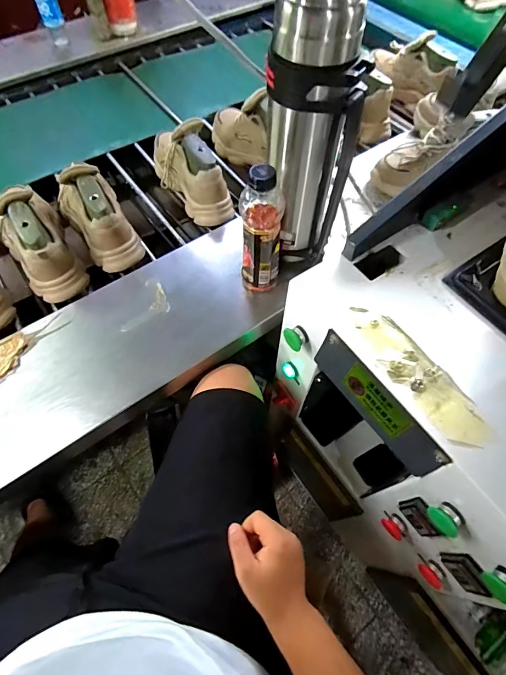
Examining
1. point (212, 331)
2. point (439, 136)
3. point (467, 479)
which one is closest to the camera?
point (467, 479)

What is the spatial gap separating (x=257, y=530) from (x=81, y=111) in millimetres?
1193

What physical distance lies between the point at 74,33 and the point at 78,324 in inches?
40.60

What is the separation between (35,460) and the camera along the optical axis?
20.85 inches

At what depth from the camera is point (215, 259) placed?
2.437ft

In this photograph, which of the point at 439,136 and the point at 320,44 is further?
the point at 439,136

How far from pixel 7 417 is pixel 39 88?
98.0 centimetres

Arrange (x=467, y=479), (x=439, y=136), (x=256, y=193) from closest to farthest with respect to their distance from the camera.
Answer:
1. (x=467, y=479)
2. (x=256, y=193)
3. (x=439, y=136)

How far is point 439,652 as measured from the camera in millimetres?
988

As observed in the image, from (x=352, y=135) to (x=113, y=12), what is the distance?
3.435 ft

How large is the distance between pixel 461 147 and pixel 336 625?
118.2 cm

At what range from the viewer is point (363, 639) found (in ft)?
3.294

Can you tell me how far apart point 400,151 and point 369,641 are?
124.0 centimetres

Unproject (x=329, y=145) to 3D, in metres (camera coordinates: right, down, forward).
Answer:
(0.108, -0.272, 0.520)

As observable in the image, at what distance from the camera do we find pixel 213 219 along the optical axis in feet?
2.601

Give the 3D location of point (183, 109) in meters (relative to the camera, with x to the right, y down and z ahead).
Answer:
(-0.208, -0.684, 1.103)

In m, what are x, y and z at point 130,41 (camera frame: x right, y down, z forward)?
(-0.378, -0.915, 1.140)

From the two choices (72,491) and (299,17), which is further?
(72,491)

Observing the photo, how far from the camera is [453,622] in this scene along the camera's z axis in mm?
656

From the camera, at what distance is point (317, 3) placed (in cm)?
39.4

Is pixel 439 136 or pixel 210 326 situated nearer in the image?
pixel 210 326

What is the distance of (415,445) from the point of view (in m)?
0.448

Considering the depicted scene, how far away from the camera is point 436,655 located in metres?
0.987
